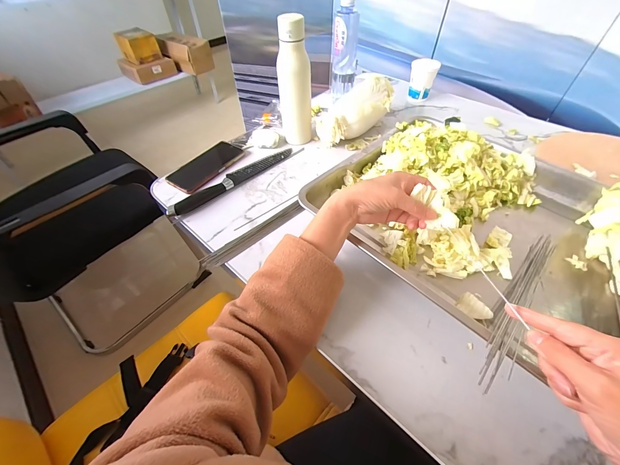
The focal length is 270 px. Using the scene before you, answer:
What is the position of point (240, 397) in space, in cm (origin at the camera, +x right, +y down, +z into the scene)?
(-5.9, 14.0, 23.2)

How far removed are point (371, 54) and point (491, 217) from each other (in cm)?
86.6

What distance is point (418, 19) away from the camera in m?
0.901

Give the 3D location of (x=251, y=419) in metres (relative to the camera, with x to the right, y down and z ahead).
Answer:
(-0.049, 0.156, 0.228)

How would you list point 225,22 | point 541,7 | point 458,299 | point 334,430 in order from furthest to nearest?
point 225,22 → point 541,7 → point 334,430 → point 458,299

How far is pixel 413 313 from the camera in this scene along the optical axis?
37.7cm

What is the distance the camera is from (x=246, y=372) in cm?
27.0

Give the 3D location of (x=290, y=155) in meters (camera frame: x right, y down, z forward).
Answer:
(-0.044, -0.174, 0.620)

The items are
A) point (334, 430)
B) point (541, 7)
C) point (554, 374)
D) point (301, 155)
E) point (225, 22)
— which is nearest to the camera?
point (554, 374)

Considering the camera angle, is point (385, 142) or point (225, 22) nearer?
point (385, 142)

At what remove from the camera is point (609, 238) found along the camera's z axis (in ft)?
1.268

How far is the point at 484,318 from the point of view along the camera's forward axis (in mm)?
360

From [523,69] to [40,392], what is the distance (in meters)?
2.031

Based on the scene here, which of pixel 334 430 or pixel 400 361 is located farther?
pixel 334 430

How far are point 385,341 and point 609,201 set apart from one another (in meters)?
0.403

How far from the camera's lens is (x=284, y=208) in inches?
20.19

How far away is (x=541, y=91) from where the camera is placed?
853 millimetres

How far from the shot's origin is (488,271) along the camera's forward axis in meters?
0.407

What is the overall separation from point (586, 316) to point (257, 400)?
44.0 centimetres

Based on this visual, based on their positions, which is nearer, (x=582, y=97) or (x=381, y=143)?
(x=381, y=143)

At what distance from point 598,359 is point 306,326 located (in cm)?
25.8

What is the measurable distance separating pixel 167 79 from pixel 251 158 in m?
2.113

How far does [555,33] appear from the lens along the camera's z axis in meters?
0.772
